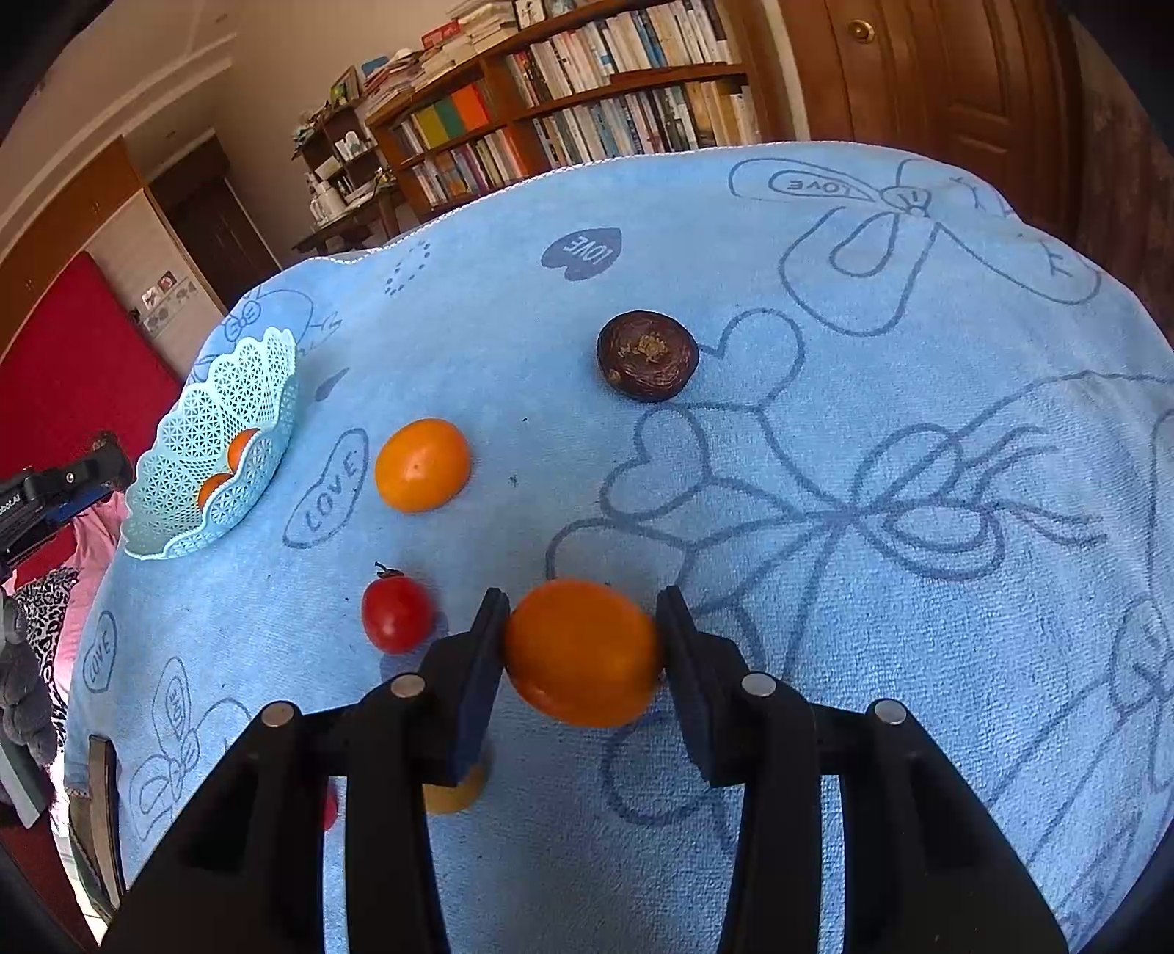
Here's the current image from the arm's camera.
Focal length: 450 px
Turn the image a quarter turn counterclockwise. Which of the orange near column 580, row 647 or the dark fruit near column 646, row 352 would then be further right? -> The orange.
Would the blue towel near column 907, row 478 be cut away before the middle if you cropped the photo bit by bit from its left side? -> No.
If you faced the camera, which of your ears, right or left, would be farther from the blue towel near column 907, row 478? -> Right.
